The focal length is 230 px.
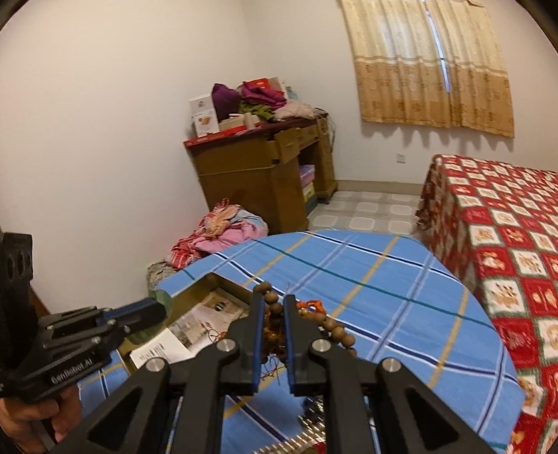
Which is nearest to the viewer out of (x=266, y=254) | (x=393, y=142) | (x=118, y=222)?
(x=266, y=254)

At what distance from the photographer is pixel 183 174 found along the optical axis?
134.2 centimetres

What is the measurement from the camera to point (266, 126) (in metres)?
1.13

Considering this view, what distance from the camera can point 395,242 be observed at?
1.243 feet

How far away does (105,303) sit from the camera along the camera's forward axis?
0.92m

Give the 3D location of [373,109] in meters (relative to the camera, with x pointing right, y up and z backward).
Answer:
(0.816, 1.021, -1.675)

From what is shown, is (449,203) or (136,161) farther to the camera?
(136,161)

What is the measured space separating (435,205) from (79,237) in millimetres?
1746

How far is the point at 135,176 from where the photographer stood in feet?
3.45

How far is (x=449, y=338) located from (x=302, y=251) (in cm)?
29.4

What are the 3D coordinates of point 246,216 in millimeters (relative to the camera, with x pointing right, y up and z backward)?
(-190, 62, -1330)

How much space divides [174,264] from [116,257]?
33.4 cm

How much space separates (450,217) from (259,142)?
93.8 centimetres

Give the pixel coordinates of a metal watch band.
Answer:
(296, 448)

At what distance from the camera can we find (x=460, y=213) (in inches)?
19.36

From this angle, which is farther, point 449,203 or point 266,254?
point 449,203

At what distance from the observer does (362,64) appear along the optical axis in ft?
4.90

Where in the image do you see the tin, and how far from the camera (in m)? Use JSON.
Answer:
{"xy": [202, 317], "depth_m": 0.320}

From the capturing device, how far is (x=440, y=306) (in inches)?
9.27
